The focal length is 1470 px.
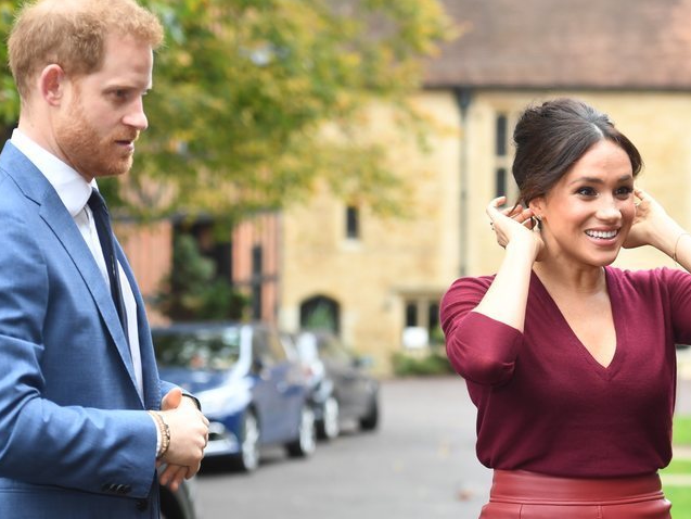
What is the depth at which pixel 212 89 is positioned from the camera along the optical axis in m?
17.1

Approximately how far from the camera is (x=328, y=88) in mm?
17984

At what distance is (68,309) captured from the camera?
2.84m

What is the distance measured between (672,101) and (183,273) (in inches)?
917

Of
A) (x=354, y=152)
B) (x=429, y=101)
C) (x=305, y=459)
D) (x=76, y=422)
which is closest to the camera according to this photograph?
(x=76, y=422)

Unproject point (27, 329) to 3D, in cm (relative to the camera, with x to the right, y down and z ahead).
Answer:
(-58, 13, 272)

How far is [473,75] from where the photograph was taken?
42776mm

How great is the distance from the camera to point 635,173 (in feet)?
11.7

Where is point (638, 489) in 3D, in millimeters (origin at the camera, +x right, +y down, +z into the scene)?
(676, 529, 3381)

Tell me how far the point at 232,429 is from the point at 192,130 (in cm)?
345

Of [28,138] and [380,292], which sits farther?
[380,292]

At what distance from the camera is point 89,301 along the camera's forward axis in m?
2.88

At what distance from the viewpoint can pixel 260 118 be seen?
57.8 ft

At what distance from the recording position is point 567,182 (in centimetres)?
347

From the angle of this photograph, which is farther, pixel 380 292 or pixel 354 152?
pixel 380 292

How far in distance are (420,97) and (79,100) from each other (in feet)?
133

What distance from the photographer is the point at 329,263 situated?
1706 inches

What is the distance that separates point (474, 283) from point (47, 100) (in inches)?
46.8

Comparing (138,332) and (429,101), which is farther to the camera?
(429,101)

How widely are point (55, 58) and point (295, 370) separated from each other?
15.2 metres

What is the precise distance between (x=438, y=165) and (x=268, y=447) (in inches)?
1016

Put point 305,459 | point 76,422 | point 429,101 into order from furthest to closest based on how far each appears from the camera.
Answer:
1. point 429,101
2. point 305,459
3. point 76,422

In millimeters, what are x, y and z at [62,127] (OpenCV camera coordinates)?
(-562, -261, 2931)
